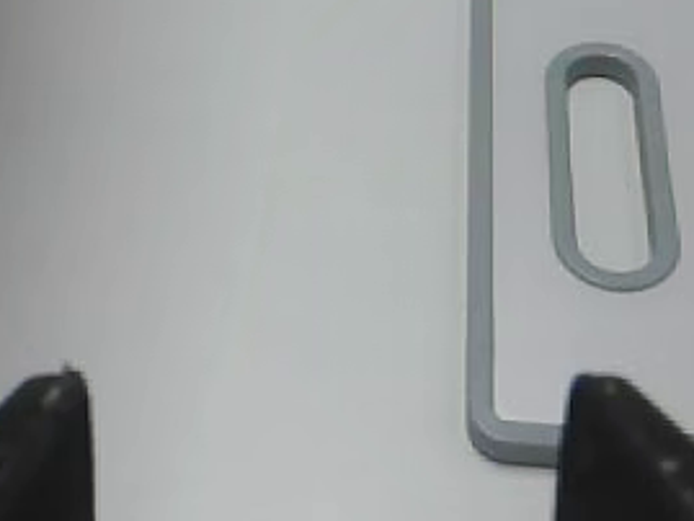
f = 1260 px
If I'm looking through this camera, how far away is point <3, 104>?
48.4cm.
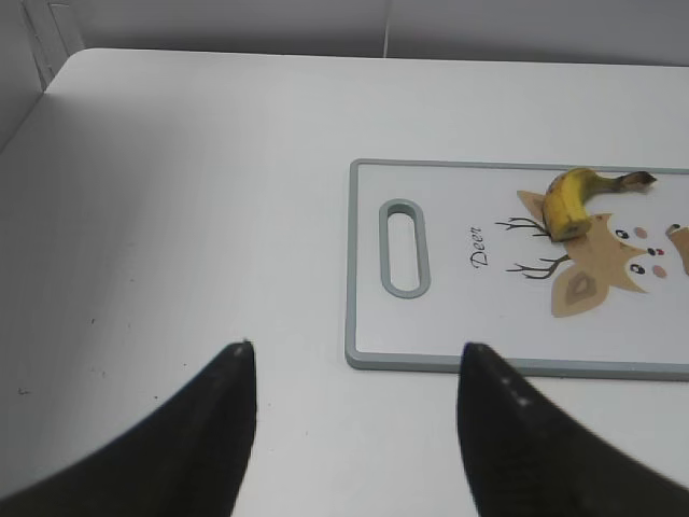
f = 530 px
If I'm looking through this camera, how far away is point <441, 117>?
58.9cm.
